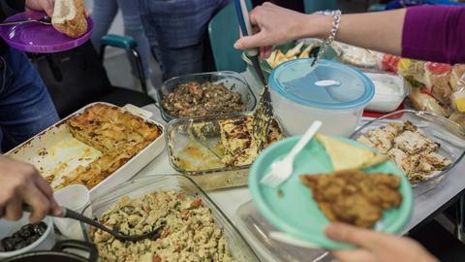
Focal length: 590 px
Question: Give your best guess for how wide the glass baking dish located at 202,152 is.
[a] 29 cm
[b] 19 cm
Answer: b

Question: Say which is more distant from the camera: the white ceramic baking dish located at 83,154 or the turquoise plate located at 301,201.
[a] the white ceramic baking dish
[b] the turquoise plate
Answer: a

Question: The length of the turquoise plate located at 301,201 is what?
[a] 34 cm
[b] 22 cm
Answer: b

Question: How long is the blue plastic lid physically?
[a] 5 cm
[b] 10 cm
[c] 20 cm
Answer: c

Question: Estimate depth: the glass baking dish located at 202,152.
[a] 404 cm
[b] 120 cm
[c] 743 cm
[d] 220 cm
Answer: b

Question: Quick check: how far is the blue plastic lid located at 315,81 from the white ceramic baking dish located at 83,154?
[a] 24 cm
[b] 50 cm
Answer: b

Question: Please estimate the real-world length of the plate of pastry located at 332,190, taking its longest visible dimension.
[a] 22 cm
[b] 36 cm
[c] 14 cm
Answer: a

